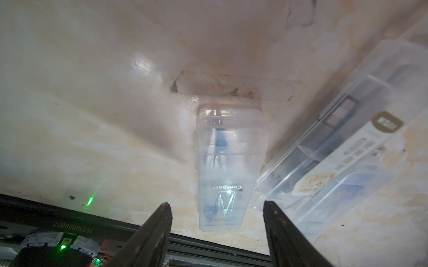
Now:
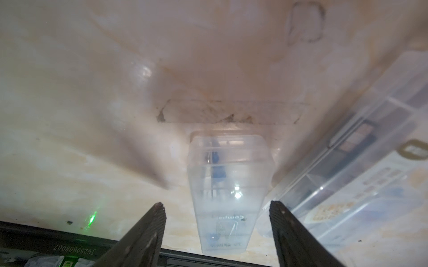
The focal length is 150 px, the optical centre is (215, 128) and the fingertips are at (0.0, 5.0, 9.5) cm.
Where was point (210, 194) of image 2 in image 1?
[213, 162]
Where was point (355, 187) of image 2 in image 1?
[337, 157]
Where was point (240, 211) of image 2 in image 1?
[239, 180]
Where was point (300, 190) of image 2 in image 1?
[290, 162]
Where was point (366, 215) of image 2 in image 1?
[346, 190]
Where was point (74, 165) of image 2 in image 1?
[86, 133]
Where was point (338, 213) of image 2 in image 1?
[322, 185]
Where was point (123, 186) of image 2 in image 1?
[130, 158]
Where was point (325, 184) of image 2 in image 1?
[313, 153]
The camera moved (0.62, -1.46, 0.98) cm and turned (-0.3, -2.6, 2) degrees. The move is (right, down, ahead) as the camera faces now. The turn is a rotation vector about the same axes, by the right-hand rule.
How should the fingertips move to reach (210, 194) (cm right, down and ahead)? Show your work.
Match in image 1: (213, 162)
Lens distortion: small
With the camera's turn undone = (213, 162) rotated by (0.3, 2.6, -2) degrees = (221, 161)
Shift in y = 161 − 194 = -33 px
Pixels from centre = 161 − 128 = 33 px
Depth = (focal length × move down − pixels from centre × move ahead) / shift = (150 × (-1.46) − 33 × 0.98) / (-33) = (-219 − 32.34) / (-33) = -251.34 / (-33) = 7.6 cm
Right of the camera ≈ -0.2 cm
Down from the camera ≈ 3.1 cm
Offset = (right, down, depth) − fingertips = (-0.2, 3.1, 7.6) − (0.0, 5.0, 9.5) = (-0.2, -1.9, -1.9) cm
Is that point where the fingertips would close? no
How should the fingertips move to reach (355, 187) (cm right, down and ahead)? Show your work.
Match in image 1: (337, 157)
Lens distortion: small
With the camera's turn undone = (337, 157) rotated by (0.3, 2.6, -2) degrees = (350, 153)
Shift in y = 153 − 187 = -34 px
Pixels from centre = 153 − 128 = 25 px
Depth = (focal length × move down − pixels from centre × move ahead) / shift = (150 × (-1.46) − 25 × 0.98) / (-34) = (-219 − 24.5) / (-34) = -243.5 / (-34) = 7.2 cm
Right of the camera ≈ 6.8 cm
Down from the camera ≈ 2.6 cm
Offset = (right, down, depth) − fingertips = (6.8, 2.6, 7.2) − (0.0, 5.0, 9.5) = (6.8, -2.4, -2.3) cm
Is that point where the fingertips would close? no
